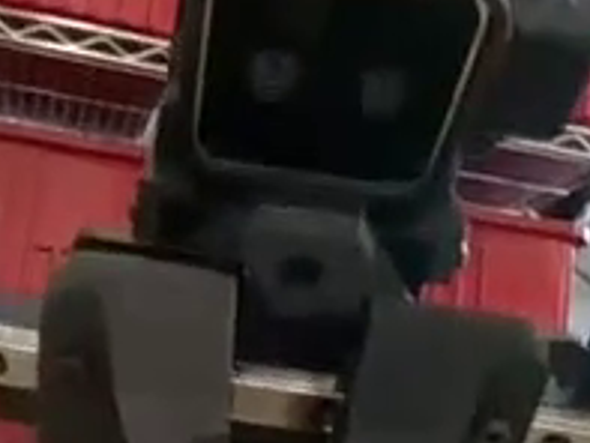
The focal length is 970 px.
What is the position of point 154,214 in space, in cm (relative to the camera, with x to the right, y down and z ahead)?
(-2.9, -0.1, 19.6)

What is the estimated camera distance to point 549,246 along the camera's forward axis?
4.126ft

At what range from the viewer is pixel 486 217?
1.234 meters

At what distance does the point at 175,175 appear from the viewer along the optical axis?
0.194m

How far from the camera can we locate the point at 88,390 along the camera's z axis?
161 millimetres

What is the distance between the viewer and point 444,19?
0.171 m

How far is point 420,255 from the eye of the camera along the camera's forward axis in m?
0.198

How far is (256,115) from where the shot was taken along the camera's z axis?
0.608 ft

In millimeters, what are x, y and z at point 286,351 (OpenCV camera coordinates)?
(-2, 25, 187)

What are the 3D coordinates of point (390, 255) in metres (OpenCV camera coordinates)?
(0.018, 0.007, 0.195)

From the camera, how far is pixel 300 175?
192 mm

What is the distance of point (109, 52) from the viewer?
1028 millimetres
